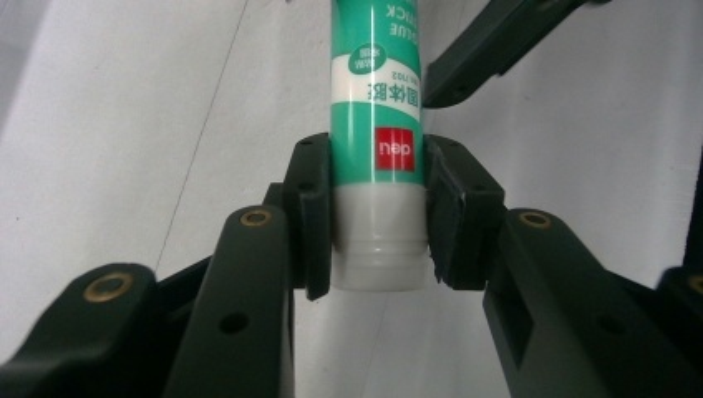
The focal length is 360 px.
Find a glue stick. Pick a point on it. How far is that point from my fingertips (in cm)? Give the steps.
Where the fingertips would meet: pixel (367, 183), depth ≈ 10.8 cm
Glue stick: pixel (378, 236), depth ≈ 7.6 cm
Forward = object depth − fingertip depth = 7.6 − 10.8 = -3.2 cm
Right of the fingertips ≈ 0.1 cm
Down from the fingertips ≈ 1.2 cm
Straight-line distance = √(forward² + right² + down²) = √((-3.2)² + 0.1² + 1.2²) = 3.4 cm
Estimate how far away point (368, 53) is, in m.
0.081
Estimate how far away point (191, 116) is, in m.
0.152
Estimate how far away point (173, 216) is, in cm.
14.7
